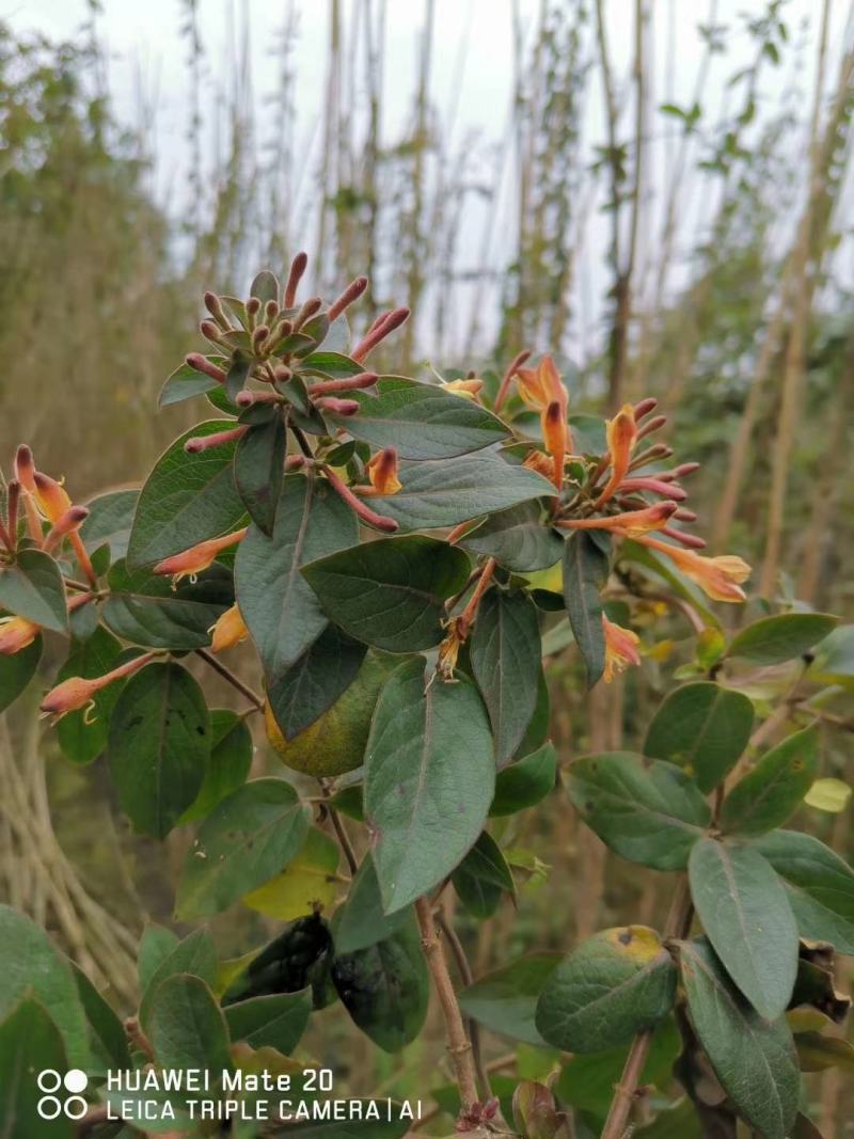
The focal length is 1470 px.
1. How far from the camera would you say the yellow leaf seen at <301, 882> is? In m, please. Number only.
0.403
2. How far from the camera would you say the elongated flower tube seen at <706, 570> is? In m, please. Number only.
0.372
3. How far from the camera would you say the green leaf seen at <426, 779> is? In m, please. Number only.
0.311
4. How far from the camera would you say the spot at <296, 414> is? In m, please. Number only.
0.316
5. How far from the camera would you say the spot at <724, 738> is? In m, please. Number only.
0.393
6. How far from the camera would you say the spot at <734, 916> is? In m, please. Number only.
0.352
